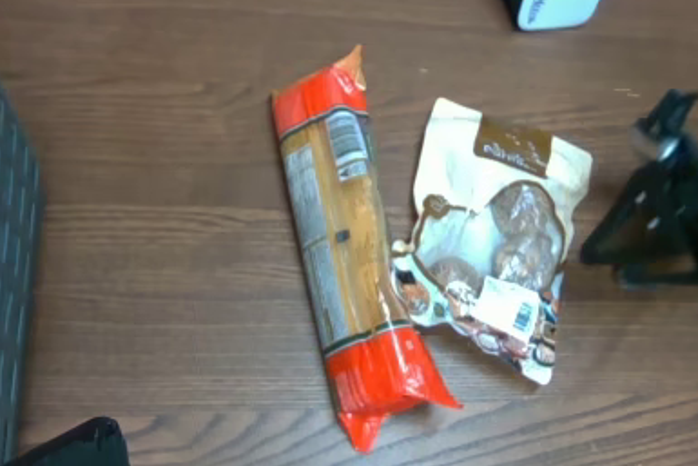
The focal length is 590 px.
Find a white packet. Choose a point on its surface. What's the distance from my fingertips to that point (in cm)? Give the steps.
Where the fingertips would meet: pixel (420, 450), depth ≈ 9.5 cm
White packet: pixel (503, 174), depth ≈ 50.3 cm
Ahead = object depth - fingertip depth = 50.3 - 9.5 = 40.8 cm
Right of the fingertips ≈ 6.6 cm
Down from the fingertips ≈ -9.1 cm
Straight-line distance = √(ahead² + right² + down²) = √(40.8² + 6.6² + (-9.1)²) = 42.3 cm
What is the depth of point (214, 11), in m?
0.55
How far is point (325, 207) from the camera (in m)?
0.44
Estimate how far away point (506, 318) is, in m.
0.45
